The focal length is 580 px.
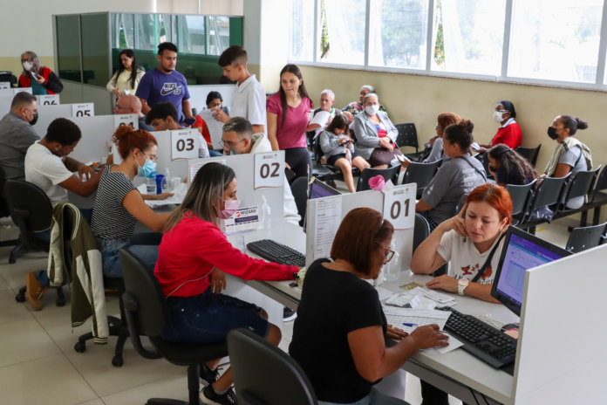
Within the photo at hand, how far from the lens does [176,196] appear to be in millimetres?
3615

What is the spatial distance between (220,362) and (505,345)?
1.56 metres

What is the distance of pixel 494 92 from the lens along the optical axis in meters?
6.65

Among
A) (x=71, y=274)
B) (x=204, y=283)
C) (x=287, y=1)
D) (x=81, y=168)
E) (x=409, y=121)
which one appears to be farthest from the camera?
(x=287, y=1)

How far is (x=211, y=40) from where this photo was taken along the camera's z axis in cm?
829

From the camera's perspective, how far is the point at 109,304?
12.3 ft

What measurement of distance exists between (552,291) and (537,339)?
0.13m

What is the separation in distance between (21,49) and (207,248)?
1008cm

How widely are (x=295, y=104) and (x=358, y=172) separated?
194 cm

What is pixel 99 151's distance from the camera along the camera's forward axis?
4910 millimetres

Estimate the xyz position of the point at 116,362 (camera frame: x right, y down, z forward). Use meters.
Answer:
(-0.97, 0.83, 2.99)

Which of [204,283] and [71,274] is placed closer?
[204,283]

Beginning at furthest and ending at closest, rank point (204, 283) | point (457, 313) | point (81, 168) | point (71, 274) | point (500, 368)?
point (81, 168)
point (71, 274)
point (204, 283)
point (457, 313)
point (500, 368)

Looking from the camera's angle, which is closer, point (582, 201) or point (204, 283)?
point (204, 283)

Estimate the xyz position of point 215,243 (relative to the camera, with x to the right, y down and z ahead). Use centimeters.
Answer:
(-35, 16, 233)

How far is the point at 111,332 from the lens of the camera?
3.20 m

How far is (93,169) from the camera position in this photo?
4.40 metres

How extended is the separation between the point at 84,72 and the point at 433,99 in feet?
15.6

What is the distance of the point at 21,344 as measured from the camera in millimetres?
3201

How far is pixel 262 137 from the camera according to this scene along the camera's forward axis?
3.56 m

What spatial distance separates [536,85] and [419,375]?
513cm

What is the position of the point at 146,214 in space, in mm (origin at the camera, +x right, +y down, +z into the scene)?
(-797, 60, 2916)

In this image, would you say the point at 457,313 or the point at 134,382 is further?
the point at 134,382
